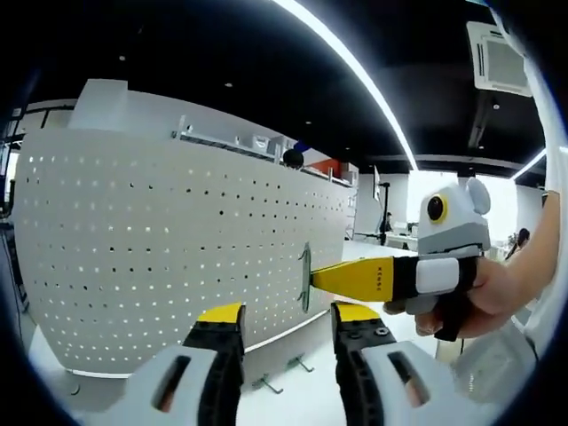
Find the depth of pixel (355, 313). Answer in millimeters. ~88 mm
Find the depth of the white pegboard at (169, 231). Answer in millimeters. ~204 mm
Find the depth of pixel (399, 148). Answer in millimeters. ~3793 mm
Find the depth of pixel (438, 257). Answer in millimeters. ~86 mm
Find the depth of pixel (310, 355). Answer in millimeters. ~313 mm
